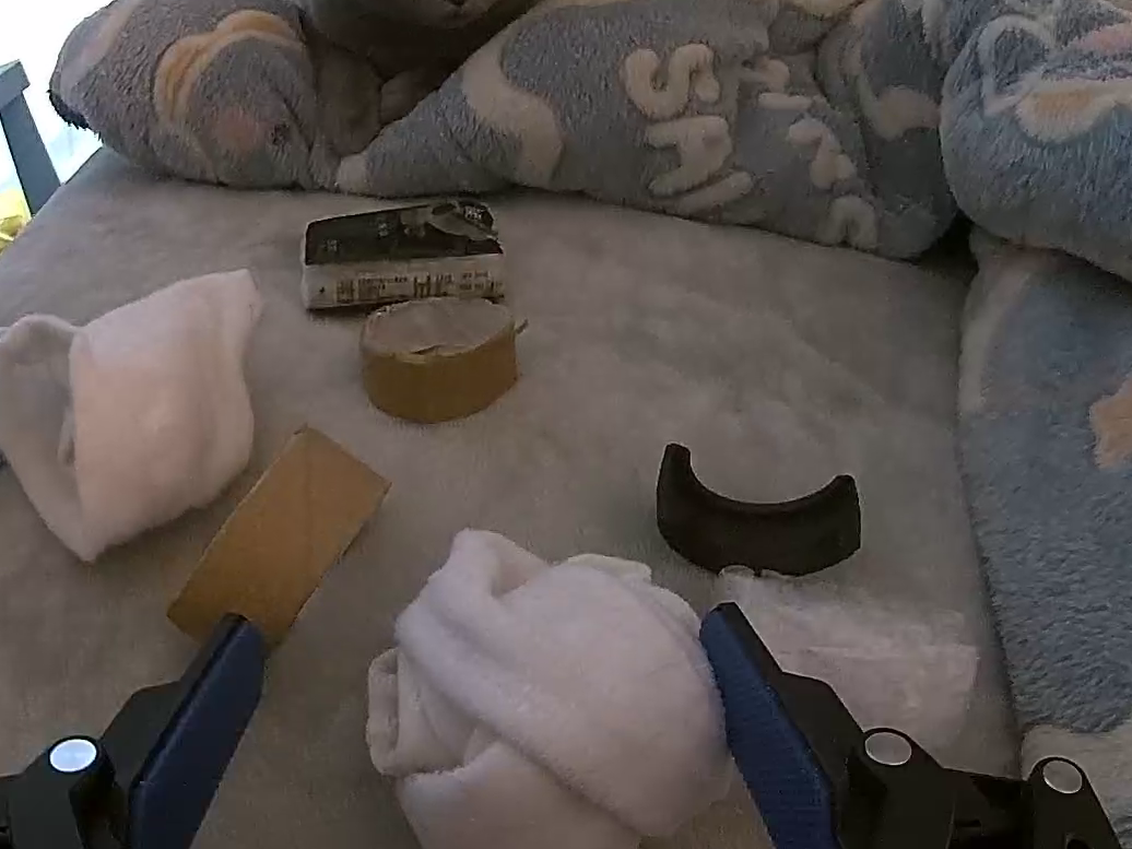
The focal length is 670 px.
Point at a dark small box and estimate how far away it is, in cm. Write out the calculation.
Position in the image: (405, 256)
Edge pixels: (301, 264), (502, 247)
Size in the image = √((502 − 301)² + (264 − 247)²) = 202 px
True size ≈ 7.0 cm
Distance from the camera = focal length × true size ÷ size in the image = 670 × 7.0 ÷ 202 = 23.2 cm
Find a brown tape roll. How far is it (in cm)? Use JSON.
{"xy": [440, 365], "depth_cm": 17.9}
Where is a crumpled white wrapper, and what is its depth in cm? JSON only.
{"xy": [875, 638], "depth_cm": 11.2}
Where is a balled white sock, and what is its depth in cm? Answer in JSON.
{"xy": [547, 715], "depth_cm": 9.0}
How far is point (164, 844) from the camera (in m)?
0.065
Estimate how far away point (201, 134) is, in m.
0.276
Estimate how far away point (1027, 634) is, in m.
0.121
